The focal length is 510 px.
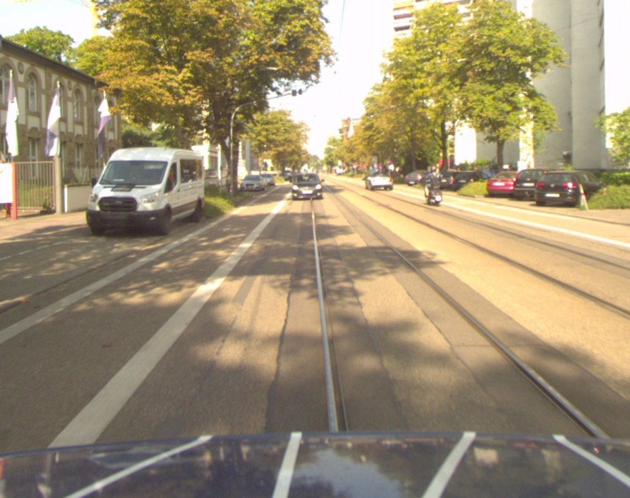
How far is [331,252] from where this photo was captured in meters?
10.2

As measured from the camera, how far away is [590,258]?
9.15 meters

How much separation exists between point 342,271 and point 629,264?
484 cm

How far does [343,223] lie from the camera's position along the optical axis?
15.2 m

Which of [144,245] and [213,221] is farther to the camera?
[213,221]

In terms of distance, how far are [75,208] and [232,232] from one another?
777 cm

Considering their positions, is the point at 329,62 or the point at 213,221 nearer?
the point at 213,221

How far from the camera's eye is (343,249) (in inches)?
411

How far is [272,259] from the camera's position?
9935 millimetres

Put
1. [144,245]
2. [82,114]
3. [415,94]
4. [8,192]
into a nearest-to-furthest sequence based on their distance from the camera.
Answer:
[144,245] → [8,192] → [82,114] → [415,94]

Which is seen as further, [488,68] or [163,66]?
[488,68]

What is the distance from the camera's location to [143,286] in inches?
314

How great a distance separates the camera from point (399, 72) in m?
42.1

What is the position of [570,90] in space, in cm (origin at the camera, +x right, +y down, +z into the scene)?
(2071, -1288, 4089)

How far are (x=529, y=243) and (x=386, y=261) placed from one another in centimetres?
371

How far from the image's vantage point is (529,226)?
14458 mm

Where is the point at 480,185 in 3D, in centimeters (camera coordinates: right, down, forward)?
(943, -373, 2938)

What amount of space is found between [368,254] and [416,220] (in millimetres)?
6669

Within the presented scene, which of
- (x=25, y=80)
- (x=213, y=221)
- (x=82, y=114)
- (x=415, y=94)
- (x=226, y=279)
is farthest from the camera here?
(x=415, y=94)

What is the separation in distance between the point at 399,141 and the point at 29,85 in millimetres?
52706

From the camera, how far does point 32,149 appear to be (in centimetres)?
2696

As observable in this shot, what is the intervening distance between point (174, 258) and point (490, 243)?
6612 mm

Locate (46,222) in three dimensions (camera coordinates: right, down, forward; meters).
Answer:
(-8.68, -0.88, 16.23)
